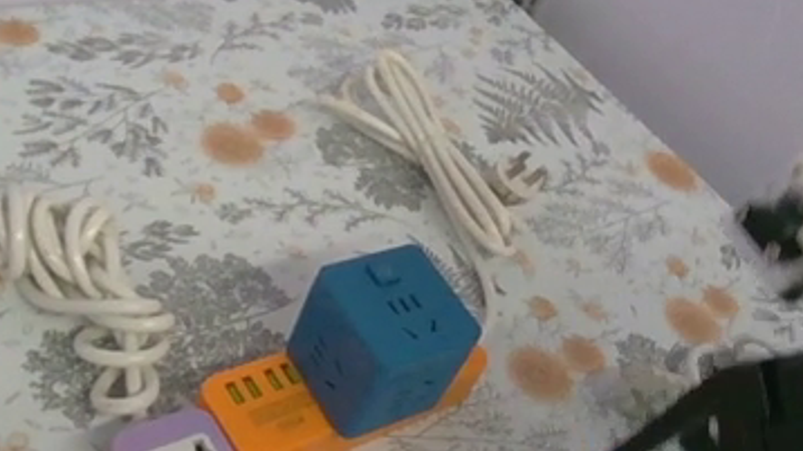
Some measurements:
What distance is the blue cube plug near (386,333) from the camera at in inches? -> 16.6 inches.
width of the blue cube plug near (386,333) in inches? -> 3.1 inches.
